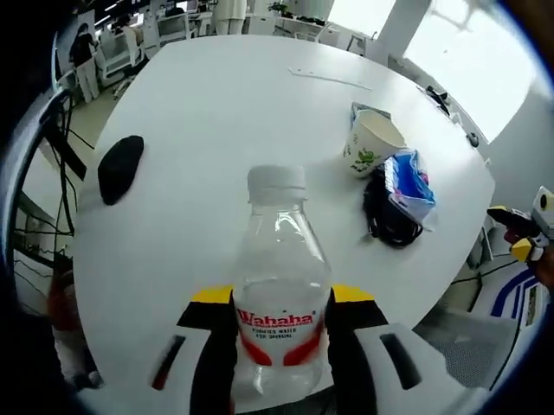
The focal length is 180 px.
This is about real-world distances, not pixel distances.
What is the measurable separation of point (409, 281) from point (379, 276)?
5.8 centimetres

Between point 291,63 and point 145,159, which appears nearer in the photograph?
point 145,159

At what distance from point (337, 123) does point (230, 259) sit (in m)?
0.289

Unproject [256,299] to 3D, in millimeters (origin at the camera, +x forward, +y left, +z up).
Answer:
(74, 12, -42)

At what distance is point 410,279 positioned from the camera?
0.193m

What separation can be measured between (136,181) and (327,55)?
0.826 m

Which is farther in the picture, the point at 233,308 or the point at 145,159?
the point at 145,159

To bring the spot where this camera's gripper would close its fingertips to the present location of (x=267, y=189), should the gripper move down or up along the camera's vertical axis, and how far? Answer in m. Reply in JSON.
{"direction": "up", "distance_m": 0.058}

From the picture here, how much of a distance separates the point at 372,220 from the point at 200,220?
0.642 ft

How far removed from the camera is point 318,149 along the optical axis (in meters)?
0.258

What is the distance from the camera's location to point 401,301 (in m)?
0.177

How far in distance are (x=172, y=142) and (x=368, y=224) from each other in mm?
289

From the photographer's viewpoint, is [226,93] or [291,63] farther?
[291,63]

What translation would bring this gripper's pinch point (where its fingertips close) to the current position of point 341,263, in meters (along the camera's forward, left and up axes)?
(0.063, -0.067, -0.012)

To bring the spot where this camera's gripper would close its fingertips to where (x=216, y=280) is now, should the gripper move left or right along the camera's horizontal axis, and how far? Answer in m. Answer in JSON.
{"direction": "left", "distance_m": 0.060}

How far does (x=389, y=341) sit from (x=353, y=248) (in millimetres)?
156

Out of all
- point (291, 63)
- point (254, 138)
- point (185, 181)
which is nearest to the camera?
point (185, 181)

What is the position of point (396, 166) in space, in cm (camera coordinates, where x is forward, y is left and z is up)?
(23.5, -17.1, 6.1)

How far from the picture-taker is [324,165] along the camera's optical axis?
0.245 m

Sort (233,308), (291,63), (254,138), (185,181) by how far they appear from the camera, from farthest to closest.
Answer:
(291,63) > (254,138) > (185,181) > (233,308)

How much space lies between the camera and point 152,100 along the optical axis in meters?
0.252

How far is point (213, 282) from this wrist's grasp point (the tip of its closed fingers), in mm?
74

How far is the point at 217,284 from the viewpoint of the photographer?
0.154 m

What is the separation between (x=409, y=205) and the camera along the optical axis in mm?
181

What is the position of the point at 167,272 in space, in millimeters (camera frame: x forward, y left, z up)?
(146, 115, -66)

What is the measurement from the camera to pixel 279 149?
242 mm

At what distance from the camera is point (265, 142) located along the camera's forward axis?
0.243m
